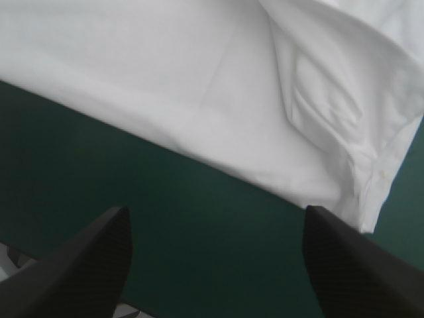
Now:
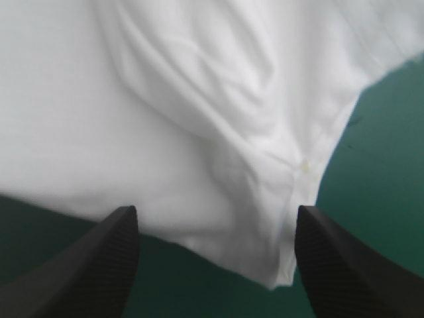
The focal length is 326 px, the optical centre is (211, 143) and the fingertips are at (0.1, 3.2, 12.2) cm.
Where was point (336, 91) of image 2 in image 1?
[392, 124]
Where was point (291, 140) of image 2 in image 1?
[372, 147]
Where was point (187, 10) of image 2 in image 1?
[325, 91]
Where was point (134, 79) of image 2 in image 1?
[297, 120]
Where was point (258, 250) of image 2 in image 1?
[353, 203]
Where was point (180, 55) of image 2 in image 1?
[321, 109]
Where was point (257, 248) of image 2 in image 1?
[352, 201]
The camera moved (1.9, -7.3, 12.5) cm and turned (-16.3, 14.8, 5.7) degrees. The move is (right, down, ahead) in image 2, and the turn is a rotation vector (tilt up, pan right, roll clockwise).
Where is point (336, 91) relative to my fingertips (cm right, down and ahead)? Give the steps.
In image 1: (392, 124)
Lens distortion: small
Without the rotation = (392, 124) rotated by (16.3, -14.8, -5.7) degrees = (294, 20)
Disparity in y = 20 − 91 = -71 px
Pixels from centre = 20 − 143 = -123 px
Depth = (focal length × move down − pixels from centre × move ahead) / disparity = (326 × (-7.3) − (-123) × 12.5) / (-71) = (-2379.8 − (-1537.5)) / (-71) = -842.3 / (-71) = 11.9 cm
Right of the camera = (x − centre x) × depth / focal length = (336 − 211) × 11.9 / 326 = 4.6 cm
Down from the camera = (y − centre y) × depth / focal length = (91 − 143) × 11.9 / 326 = -1.9 cm
From the fingertips = (right, down, depth) − fingertips = (4.6, -1.9, 11.9) − (0.1, 3.2, 12.2) = (4.5, -5.1, -0.3) cm
Between the fingers? no
